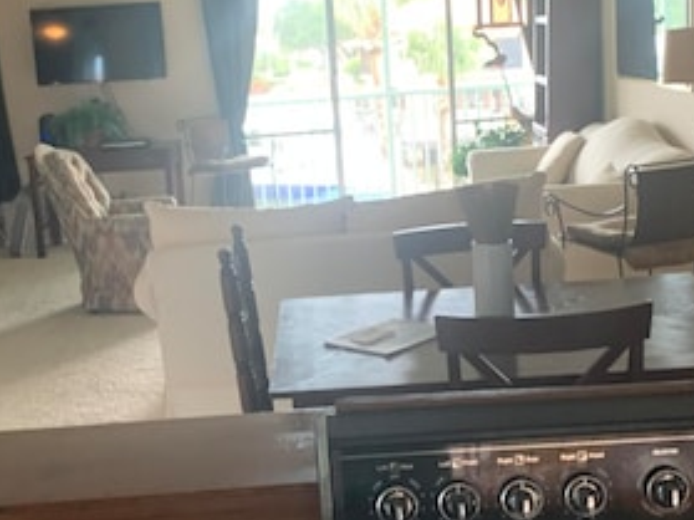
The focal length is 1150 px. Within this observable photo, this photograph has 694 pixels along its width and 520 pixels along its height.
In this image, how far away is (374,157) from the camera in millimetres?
8333

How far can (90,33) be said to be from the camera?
801 cm

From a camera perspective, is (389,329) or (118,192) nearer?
(389,329)

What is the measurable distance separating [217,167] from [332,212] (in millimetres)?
3779

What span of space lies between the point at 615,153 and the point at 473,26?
2733mm

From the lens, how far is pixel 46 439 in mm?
1577

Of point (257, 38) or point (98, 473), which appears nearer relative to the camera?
point (98, 473)

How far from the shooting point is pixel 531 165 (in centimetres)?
637

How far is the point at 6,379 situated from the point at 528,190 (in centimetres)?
241

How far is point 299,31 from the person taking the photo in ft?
26.9

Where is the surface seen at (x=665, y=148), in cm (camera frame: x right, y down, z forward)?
(144, -51, 520)

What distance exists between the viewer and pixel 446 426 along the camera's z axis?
45.6 inches

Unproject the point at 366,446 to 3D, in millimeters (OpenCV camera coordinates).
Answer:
(19, 184, 1143)

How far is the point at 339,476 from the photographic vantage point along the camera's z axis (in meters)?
1.15

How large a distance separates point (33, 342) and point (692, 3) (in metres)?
3.56

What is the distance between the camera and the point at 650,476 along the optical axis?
1144 mm

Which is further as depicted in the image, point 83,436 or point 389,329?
point 389,329

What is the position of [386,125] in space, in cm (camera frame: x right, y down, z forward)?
(29, -98, 829)

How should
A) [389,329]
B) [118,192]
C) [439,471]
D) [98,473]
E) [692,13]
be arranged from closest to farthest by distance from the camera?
[439,471] → [98,473] → [389,329] → [692,13] → [118,192]

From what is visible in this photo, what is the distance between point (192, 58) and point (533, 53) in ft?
7.96

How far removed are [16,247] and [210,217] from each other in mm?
4003

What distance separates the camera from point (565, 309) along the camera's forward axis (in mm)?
2951

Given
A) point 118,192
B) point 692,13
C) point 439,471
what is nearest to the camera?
point 439,471
